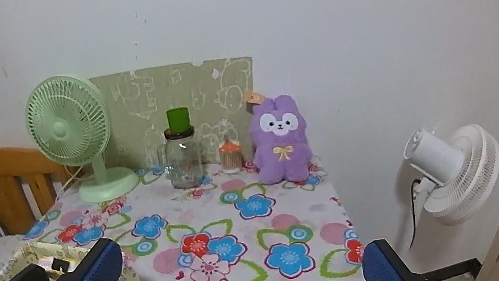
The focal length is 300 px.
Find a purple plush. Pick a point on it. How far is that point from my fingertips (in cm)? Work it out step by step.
Where the fingertips would meet: pixel (243, 239), depth ≈ 12.9 cm
Purple plush: pixel (276, 129), depth ≈ 69.1 cm
Ahead = object depth − fingertip depth = 69.1 − 12.9 = 56.2 cm
Right of the fingertips ≈ 8.3 cm
Down from the fingertips ≈ -10.4 cm
Straight-line distance = √(ahead² + right² + down²) = √(56.2² + 8.3² + (-10.4)²) = 57.8 cm
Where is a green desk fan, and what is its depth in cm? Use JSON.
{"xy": [67, 116], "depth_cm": 54.3}
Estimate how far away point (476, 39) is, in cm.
66.8
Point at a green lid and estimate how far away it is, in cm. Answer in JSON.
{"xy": [178, 118], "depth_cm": 65.5}
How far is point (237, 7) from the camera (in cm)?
67.2
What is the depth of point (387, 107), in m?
0.771
